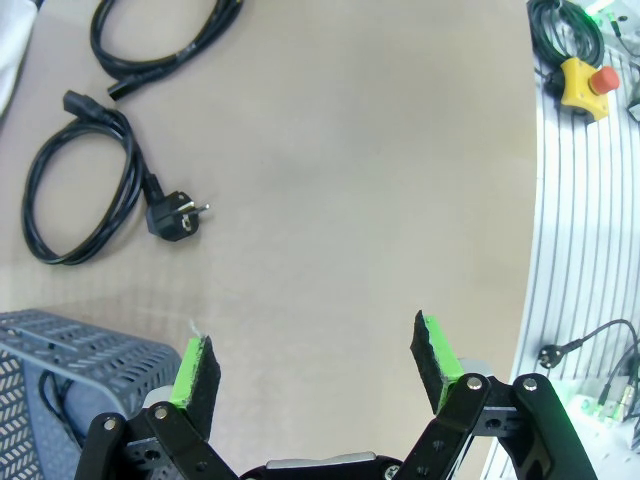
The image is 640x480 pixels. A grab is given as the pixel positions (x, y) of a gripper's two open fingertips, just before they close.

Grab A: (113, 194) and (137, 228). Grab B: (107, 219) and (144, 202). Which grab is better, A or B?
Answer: A

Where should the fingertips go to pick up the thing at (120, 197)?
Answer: [[102, 209], [133, 240]]

